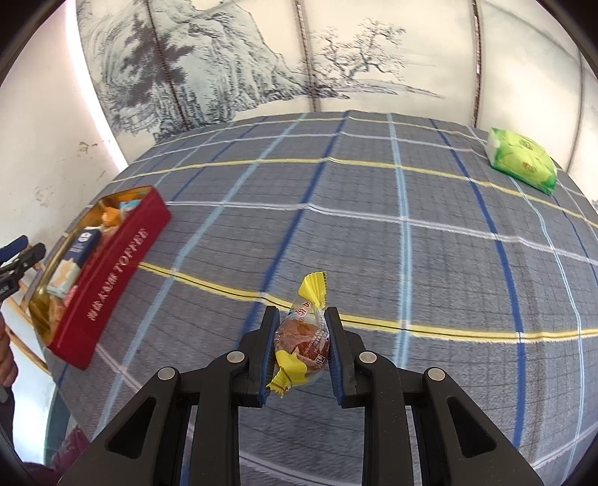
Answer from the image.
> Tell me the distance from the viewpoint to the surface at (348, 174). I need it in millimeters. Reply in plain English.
The surface at (348, 174) appears at a camera distance of 268 mm.
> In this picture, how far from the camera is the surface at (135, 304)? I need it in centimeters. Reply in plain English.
Measured from the camera, the surface at (135, 304) is 18.1 cm away.
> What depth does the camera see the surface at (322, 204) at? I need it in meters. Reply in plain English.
In camera coordinates, the surface at (322, 204) has a depth of 0.234 m.
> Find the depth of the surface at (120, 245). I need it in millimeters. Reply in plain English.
The surface at (120, 245) lies at roughly 192 mm from the camera.
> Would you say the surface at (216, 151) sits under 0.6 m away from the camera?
yes
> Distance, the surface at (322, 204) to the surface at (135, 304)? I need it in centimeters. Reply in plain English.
The 3D distance between the surface at (322, 204) and the surface at (135, 304) comes to 21.8 cm.
